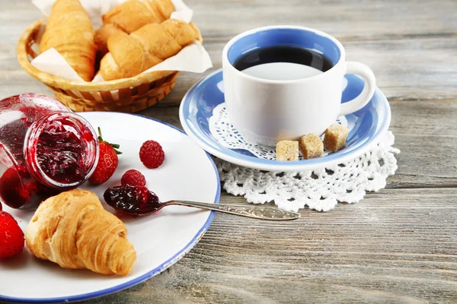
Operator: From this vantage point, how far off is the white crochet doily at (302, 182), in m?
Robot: 0.553 m
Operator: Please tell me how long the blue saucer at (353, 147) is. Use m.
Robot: 0.159 m
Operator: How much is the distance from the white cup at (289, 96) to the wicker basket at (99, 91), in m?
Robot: 0.163 m
